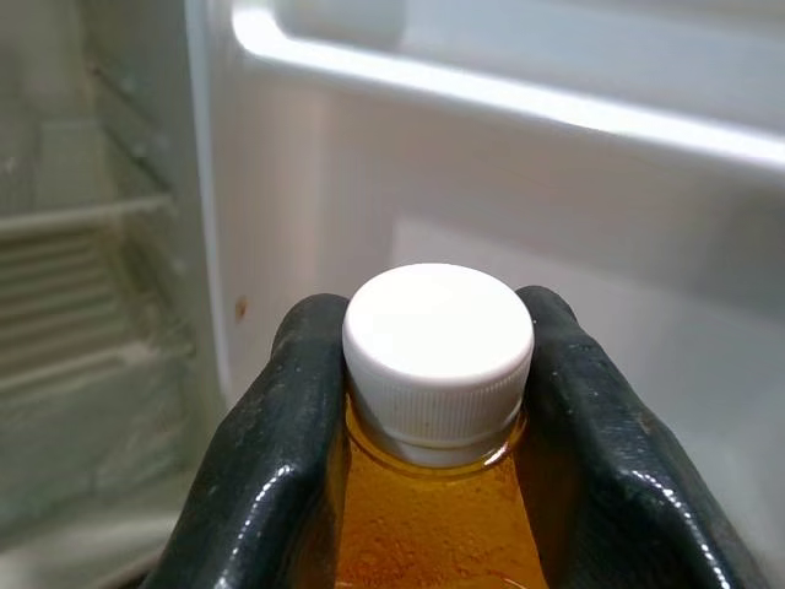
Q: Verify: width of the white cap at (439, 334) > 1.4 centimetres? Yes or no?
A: yes
